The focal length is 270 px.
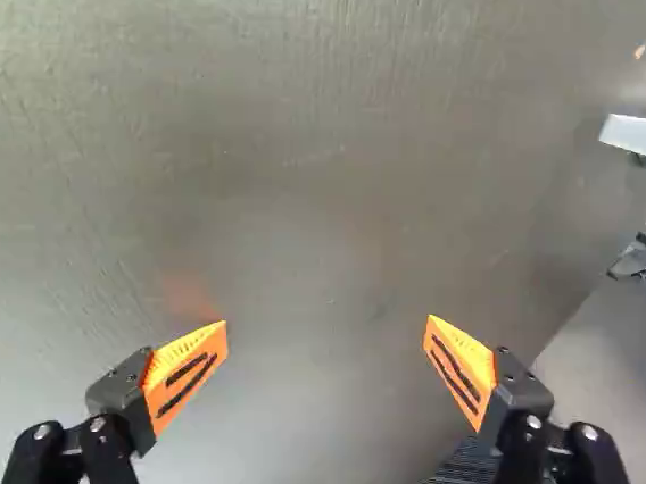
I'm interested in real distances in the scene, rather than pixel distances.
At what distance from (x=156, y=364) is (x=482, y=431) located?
0.153 m

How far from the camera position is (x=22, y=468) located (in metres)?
0.076

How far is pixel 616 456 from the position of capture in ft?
0.282

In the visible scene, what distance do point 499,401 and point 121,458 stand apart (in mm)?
143

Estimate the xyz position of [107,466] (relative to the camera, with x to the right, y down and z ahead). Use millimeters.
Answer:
(-71, 73, 80)

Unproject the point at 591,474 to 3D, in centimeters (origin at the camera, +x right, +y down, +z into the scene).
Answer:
(8.8, 7.6, 8.1)

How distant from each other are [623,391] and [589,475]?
3.651 ft

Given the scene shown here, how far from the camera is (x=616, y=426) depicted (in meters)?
0.743

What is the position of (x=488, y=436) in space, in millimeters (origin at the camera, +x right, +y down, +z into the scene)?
(71, 84, 111)

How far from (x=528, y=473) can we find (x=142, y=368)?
0.506 feet

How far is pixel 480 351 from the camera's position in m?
0.138

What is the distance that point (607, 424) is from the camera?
2.473 ft

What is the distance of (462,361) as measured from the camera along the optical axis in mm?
134

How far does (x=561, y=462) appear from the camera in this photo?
0.097 metres

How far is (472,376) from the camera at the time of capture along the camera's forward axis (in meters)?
0.124

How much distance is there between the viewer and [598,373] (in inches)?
32.63
